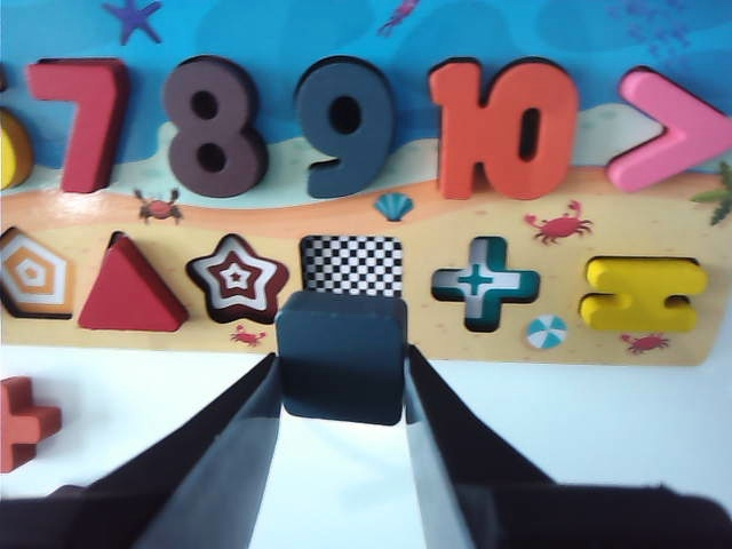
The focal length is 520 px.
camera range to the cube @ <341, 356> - 0.121 meters
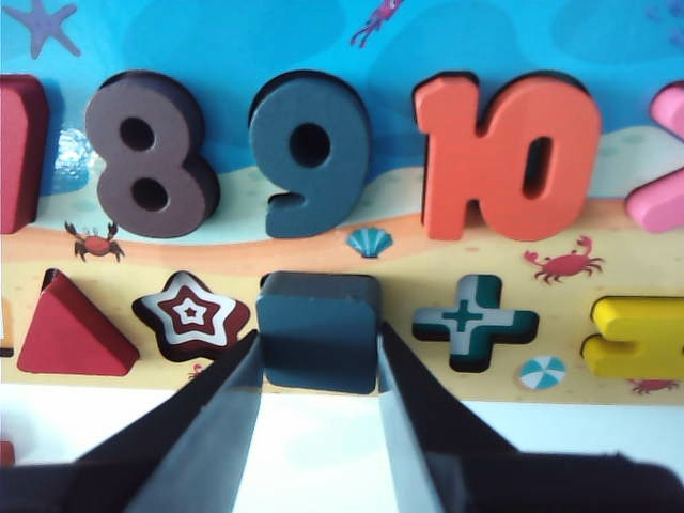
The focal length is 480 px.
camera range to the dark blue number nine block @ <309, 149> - 0.115 meters
